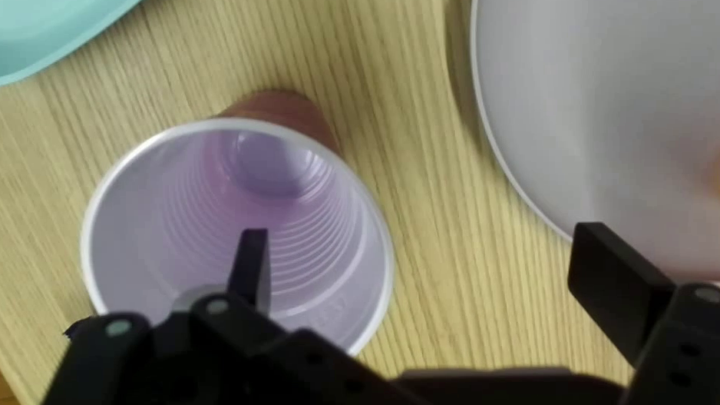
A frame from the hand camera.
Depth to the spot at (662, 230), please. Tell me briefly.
29.5 centimetres.
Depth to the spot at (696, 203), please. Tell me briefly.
29.0 centimetres.
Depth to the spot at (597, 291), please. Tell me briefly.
15.1 centimetres.
